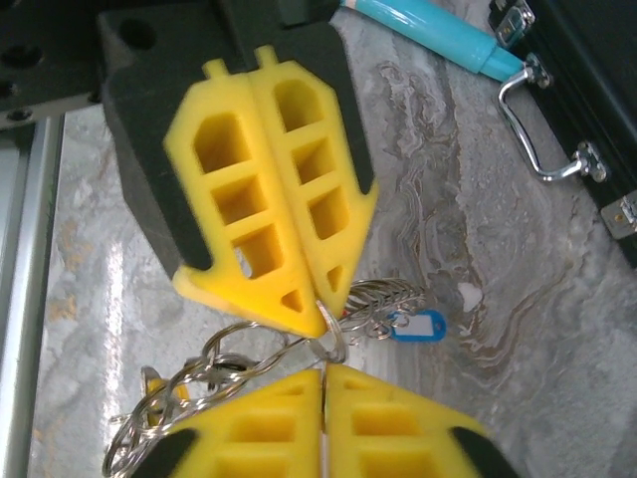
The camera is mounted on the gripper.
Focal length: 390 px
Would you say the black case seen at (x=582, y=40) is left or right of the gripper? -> Right.
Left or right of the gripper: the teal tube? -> Right.
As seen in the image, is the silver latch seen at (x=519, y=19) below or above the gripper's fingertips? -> Above.
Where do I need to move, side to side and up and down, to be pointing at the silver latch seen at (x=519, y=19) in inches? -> Right by 7.0 inches; up by 4.1 inches.
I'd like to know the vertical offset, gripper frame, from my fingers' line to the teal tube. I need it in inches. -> Up by 4.0 inches.
